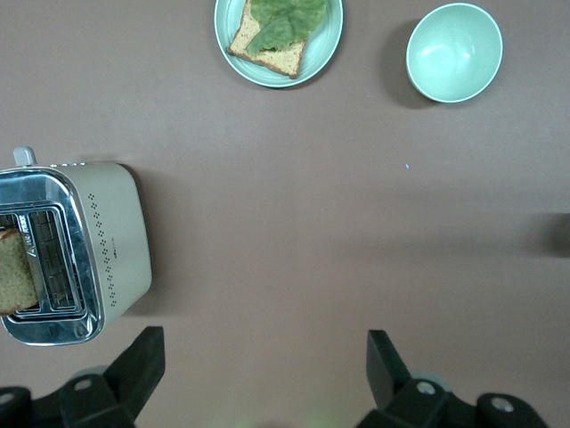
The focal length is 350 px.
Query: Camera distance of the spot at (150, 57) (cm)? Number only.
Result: 57.0
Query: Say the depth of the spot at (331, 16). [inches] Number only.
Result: 21.0
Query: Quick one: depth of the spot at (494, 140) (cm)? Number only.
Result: 56.3
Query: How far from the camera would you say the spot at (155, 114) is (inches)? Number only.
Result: 23.1
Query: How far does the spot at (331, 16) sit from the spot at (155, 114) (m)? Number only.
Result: 0.329
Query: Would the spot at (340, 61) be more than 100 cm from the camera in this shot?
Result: No
